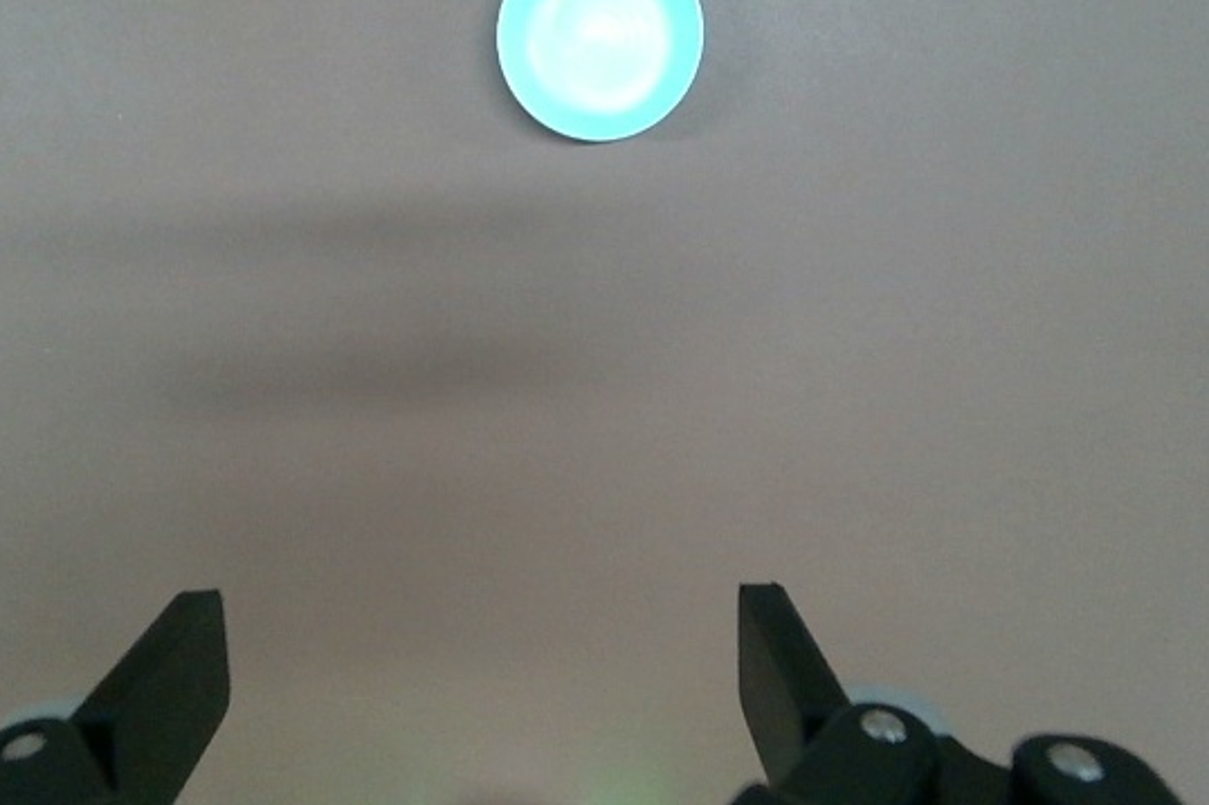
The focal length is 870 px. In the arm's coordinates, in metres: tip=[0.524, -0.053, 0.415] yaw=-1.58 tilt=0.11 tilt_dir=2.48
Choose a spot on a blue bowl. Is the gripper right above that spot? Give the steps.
Blue bowl: pixel (601, 34)
Spot straight below the gripper: (562, 243)
Offset right in the picture: about 0.026 m
Offset up in the picture: about 0.132 m
Picture right, in the arm's axes = (cos(yaw), sin(yaw)) = (cos(-1.58), sin(-1.58)) = (-0.009, -1.000)
Picture up, in the arm's axes = (-sin(yaw), cos(yaw)) = (1.000, -0.009)
Move = offset right * picture right + offset up * picture up = 0.026 * (-0.009, -1.000) + 0.132 * (1.000, -0.009) = (0.132, -0.027) m
Target = tip + move = (0.524, -0.053) + (0.132, -0.027) = (0.656, -0.080) m
Length of the move = sqrt(0.132^2 + (-0.027)^2) = 0.135 m
Lined up (within 0.02 m)? 0.135 >= 0.02, so no
